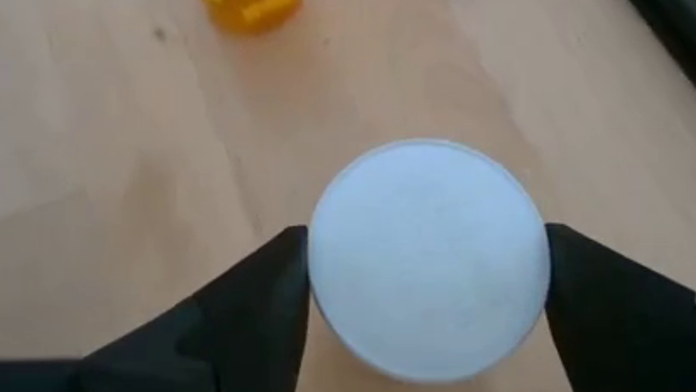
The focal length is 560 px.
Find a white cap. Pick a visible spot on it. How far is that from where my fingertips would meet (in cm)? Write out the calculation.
Where the fingertips would meet: at (422, 245), depth: about 10.9 cm
White cap: at (428, 240), depth: about 10.0 cm
Ahead = object depth - fingertip depth = 10.0 - 10.9 = -0.9 cm
Right of the fingertips: about 0.0 cm
Down from the fingertips: about -0.2 cm
Total distance = sqrt(ahead^2 + right^2 + down^2) = sqrt((-0.9)^2 + 0.0^2 + (-0.2)^2) = 0.9 cm
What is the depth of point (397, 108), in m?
0.192
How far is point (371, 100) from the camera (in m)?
0.194
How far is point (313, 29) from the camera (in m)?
0.206
